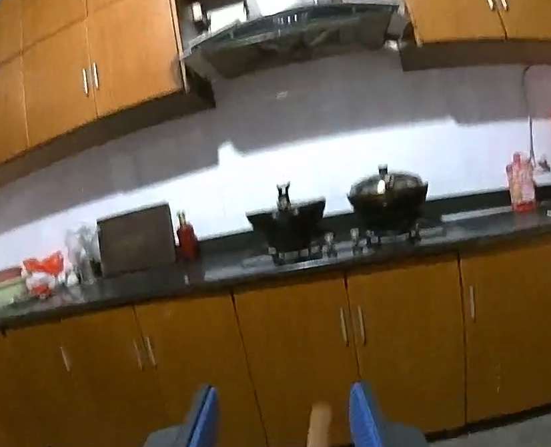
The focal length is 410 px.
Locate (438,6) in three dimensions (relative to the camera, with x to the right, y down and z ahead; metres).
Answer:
(0.609, -0.864, 1.349)

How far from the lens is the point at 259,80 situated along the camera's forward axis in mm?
1843

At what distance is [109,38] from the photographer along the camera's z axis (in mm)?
1544

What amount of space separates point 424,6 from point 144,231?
5.201 ft

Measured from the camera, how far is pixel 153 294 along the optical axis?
138.5cm

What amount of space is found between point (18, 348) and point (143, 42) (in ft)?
4.637

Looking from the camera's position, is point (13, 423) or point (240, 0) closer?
point (13, 423)

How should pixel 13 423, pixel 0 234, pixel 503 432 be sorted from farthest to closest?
pixel 0 234
pixel 13 423
pixel 503 432

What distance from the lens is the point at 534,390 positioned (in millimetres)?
1210

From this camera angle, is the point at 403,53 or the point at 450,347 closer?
the point at 450,347

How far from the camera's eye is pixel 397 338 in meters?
1.272

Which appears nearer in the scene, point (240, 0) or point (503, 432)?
point (503, 432)

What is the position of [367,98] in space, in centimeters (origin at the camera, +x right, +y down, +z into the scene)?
(40.5, -57.5, 177.3)

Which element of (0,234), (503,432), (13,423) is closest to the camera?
(503,432)

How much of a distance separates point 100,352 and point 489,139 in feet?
6.229

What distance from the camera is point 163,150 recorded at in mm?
1937

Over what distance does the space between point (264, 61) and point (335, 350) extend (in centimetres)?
122.8

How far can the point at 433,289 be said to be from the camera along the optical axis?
1242mm

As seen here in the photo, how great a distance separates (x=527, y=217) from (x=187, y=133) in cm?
152.3

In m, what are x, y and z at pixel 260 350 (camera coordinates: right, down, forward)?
(-0.052, 0.427, 1.343)

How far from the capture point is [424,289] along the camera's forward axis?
4.087ft

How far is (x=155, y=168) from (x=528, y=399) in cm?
191.9

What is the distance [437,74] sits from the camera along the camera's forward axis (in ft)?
5.620
